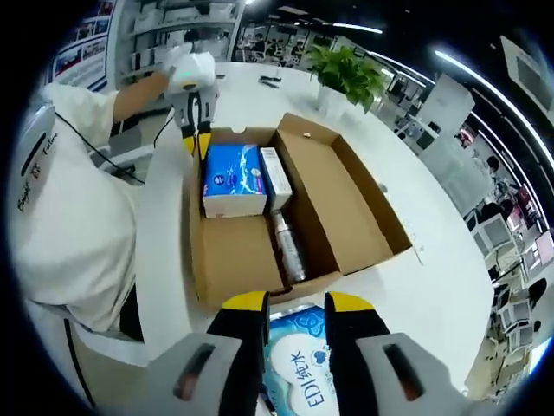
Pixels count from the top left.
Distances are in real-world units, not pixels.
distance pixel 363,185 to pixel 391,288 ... 21.1 cm
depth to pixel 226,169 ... 27.4 cm
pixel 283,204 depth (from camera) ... 29.1 cm
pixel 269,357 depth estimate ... 13.4 cm
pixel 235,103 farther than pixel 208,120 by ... 31.3 cm
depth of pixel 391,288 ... 29.5 cm
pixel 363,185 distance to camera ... 33.8 cm
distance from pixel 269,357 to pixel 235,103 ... 72.0 cm
